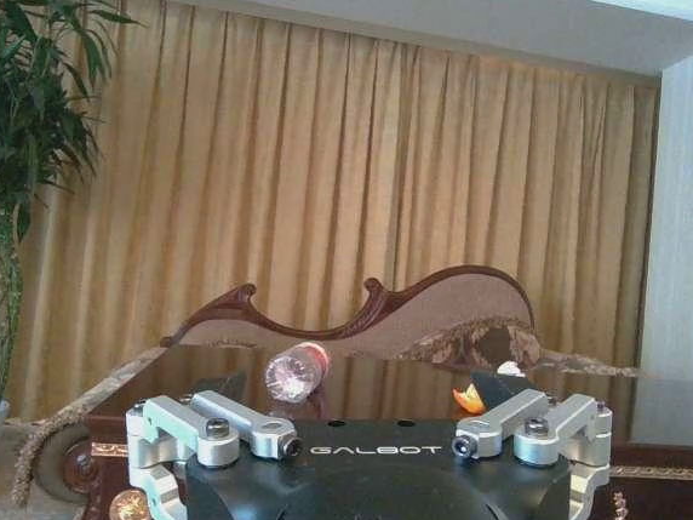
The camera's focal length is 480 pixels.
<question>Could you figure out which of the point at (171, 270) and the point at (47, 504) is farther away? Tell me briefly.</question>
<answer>The point at (171, 270).</answer>
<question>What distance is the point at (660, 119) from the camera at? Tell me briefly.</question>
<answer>About 8.5 ft.</answer>
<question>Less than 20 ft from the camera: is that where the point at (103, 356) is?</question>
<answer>Yes</answer>
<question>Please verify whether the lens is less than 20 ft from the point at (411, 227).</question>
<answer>Yes</answer>
